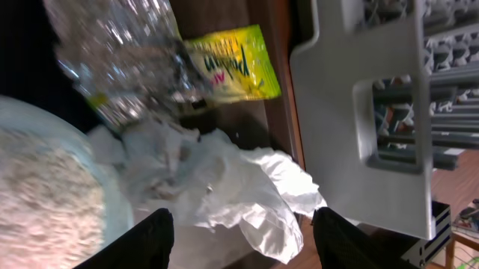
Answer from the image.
- Give me the range from the camera to the yellow-green wrapper at 230,57. Measure in mm. Just the number.
= 175
- up/down in my cam frame to face the yellow-green wrapper at 230,57
= up
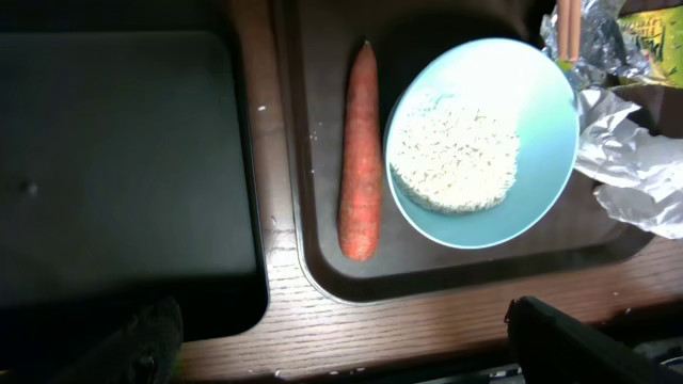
- Give me the range from the camera to the light-blue cup at 494,73. Measure in mm. Just the number.
= 209
- up/down in my cam frame to face the light-blue cup at 494,73
= up
